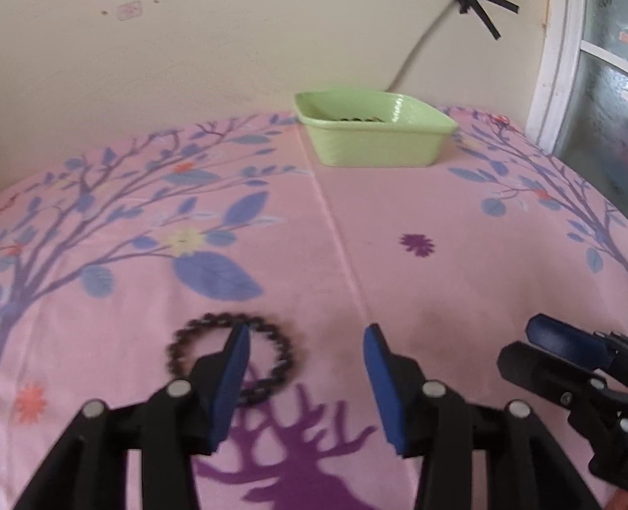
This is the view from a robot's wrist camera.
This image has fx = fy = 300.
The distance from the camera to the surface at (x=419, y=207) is 252 mm.
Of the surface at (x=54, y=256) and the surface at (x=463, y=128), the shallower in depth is the surface at (x=54, y=256).
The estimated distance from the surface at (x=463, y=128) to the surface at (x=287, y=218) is 396 mm.
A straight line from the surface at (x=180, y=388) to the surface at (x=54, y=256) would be 245 mm long.
